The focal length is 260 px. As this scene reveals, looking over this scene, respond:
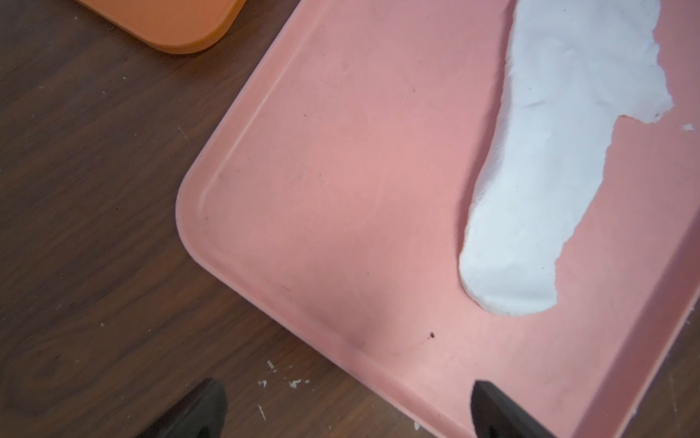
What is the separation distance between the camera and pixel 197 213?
15.3cm

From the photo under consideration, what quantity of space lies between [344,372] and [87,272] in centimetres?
16.3

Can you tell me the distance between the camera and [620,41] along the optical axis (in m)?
0.174

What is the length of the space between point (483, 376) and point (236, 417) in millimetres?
146

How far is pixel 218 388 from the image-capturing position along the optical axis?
0.279 ft

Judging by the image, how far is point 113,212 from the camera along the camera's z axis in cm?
15.2

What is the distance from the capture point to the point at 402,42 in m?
0.168

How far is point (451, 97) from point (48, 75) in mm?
255

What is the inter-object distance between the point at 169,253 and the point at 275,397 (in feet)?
0.332

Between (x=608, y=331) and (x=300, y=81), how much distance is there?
23.7 cm

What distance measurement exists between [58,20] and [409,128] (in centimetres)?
23.3

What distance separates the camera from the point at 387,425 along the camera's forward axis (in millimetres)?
147

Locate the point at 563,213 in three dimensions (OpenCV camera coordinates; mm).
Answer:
(129, -3, 160)

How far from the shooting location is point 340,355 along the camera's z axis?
0.148 metres

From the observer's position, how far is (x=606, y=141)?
168mm

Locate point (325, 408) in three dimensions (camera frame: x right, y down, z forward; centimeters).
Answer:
(-1.4, 10.2, 14.5)

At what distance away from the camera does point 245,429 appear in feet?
0.470

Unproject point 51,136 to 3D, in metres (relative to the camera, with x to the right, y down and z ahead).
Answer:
(-0.185, -0.048, 0.154)
